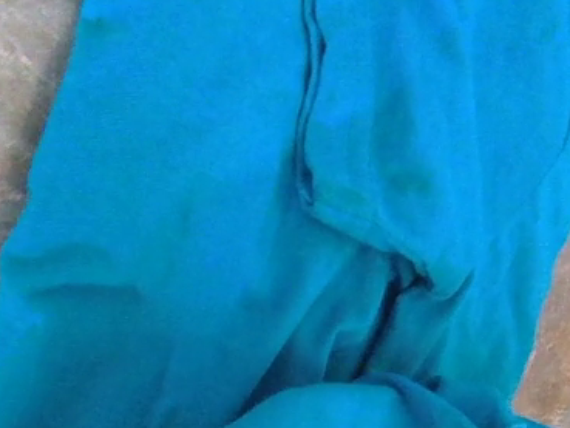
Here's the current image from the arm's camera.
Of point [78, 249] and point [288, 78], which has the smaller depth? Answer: Point [78, 249].
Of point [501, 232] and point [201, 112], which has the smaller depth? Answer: Point [201, 112].
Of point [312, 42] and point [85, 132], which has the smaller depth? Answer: Point [85, 132].
